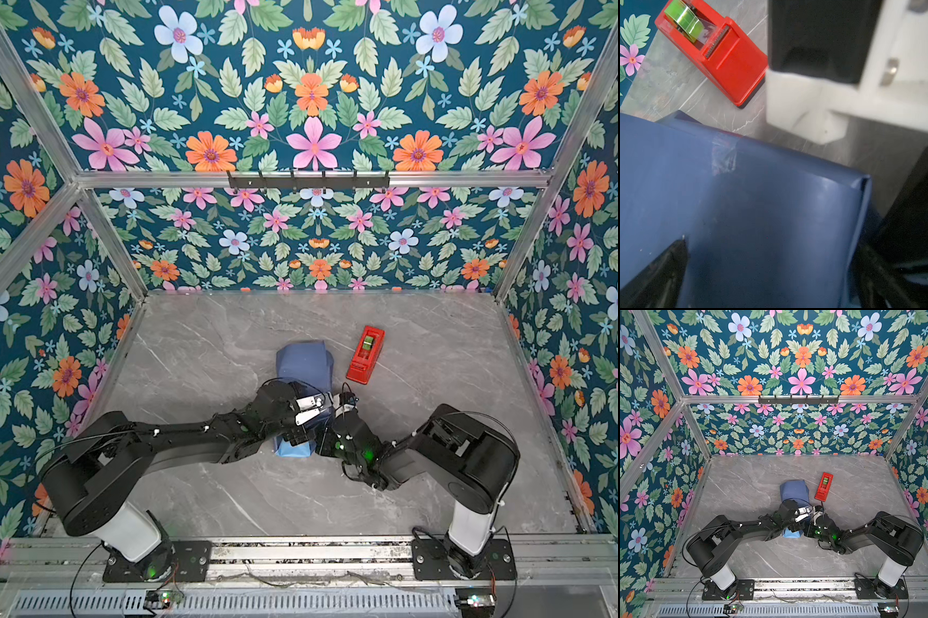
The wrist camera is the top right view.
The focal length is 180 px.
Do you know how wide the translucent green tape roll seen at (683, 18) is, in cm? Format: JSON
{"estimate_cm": 2.3}

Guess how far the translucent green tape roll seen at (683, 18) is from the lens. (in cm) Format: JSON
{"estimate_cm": 19.5}

